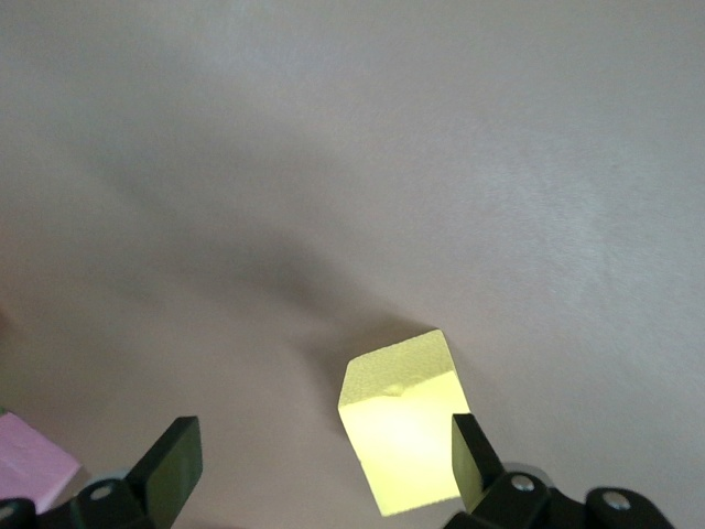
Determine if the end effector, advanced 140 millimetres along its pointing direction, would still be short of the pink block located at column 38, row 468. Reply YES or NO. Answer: NO.
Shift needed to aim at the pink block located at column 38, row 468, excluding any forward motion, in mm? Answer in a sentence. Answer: The horizontal and vertical correction to target the pink block located at column 38, row 468 is 189 millimetres left and 80 millimetres down.
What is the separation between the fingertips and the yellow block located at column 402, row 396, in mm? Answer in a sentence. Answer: The distance from the fingertips to the yellow block located at column 402, row 396 is 46 millimetres.
